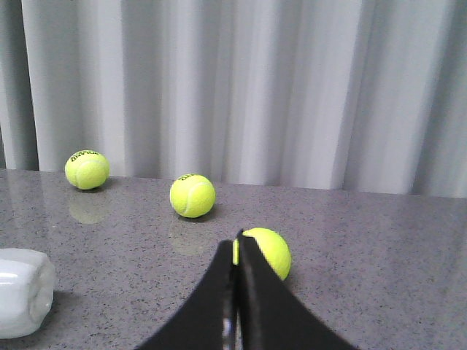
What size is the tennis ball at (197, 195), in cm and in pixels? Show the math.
True span ≈ 6.7 cm
Edges: (170, 195), (215, 195)
Apparent span = 215 − 170 = 45 px
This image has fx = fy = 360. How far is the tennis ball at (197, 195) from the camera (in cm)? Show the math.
Depth = focal length × true span / apparent span = 360 × 6.7 / 45 = 53.6 cm
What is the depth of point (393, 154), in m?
0.687
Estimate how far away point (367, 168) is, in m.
0.708
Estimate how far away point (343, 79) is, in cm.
63.1
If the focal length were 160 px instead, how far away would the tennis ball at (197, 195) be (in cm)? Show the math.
Depth = focal length × true span / apparent span = 160 × 6.7 / 45 = 23.8 cm
